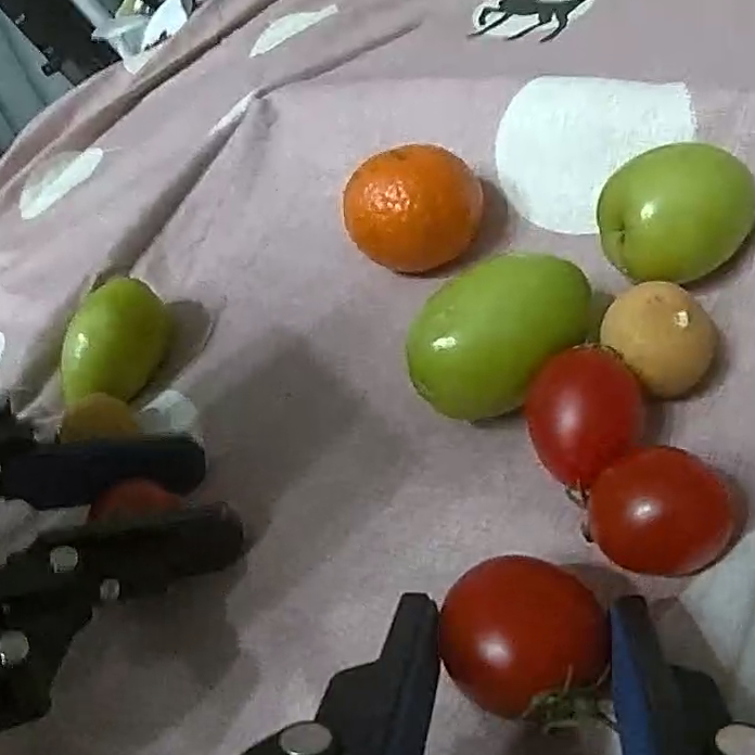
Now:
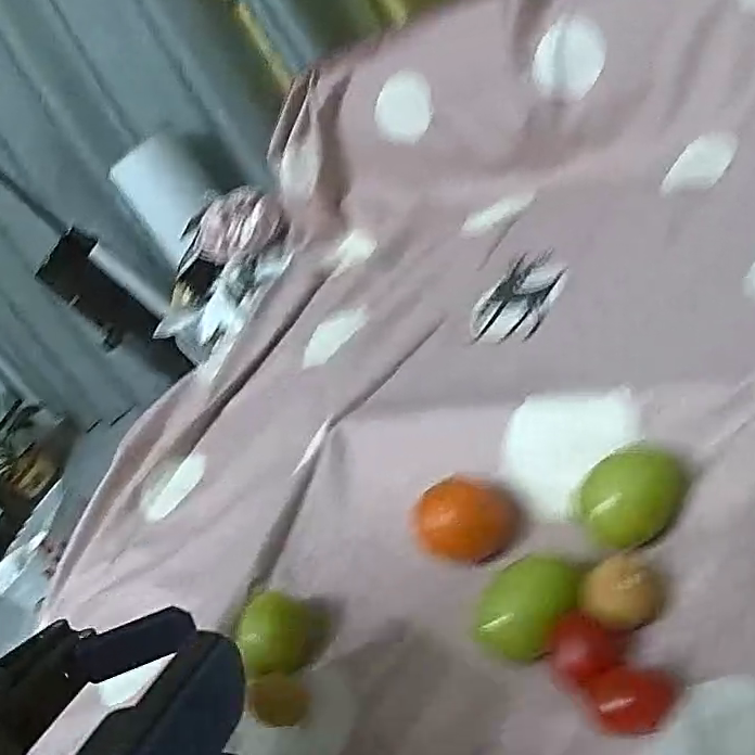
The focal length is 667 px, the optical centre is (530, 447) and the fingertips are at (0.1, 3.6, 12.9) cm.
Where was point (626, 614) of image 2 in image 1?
[670, 368]
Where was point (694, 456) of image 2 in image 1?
out of view
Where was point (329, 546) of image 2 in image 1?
[222, 234]
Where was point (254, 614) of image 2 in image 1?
[91, 307]
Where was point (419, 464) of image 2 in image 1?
[369, 140]
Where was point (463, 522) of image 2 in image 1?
[419, 202]
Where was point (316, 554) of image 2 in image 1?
[201, 244]
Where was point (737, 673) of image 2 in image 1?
out of view
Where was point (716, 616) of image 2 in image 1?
out of view
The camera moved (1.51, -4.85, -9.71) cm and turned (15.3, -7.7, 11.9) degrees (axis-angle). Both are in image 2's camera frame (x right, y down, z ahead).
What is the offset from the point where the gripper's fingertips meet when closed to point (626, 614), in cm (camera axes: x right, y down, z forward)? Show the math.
Same point in image 1: (670, 368)
Lens distortion: small
Corrected for the turn = (670, 368) rotated by (-15.3, 7.7, -11.9) degrees = (765, 509)
Shift in x = 765 - 626 = 139 px
Pixels from centre = 765 - 530 = 235 px
Depth = (focal length * move right - pixels from centre * move ahead) / shift = (667 * 1.51 - 235 * (-9.71)) / 139 = (1007.17 - (-2281.85)) / 139 = 3289.02 / 139 = 23.7 cm
Right of the camera ≈ 3.5 cm
Down from the camera ≈ 6.1 cm
Offset = (right, down, depth) - fingertips = (3.5, 6.1, 23.7) - (0.1, 3.6, 12.9) = (3.4, 2.5, 10.8) cm
Between the fingers? no
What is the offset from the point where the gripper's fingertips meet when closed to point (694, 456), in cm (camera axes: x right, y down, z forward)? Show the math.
Same point in image 1: out of view, so can't triangulate
Depth ≈ 27.7 cm
Right of the camera ≈ 7.0 cm
Down from the camera ≈ 0.4 cm
Offset = (right, down, depth) - fingertips = (7.0, 0.4, 27.7) - (0.1, 3.6, 12.9) = (6.9, -3.2, 14.8) cm
Between the fingers? no
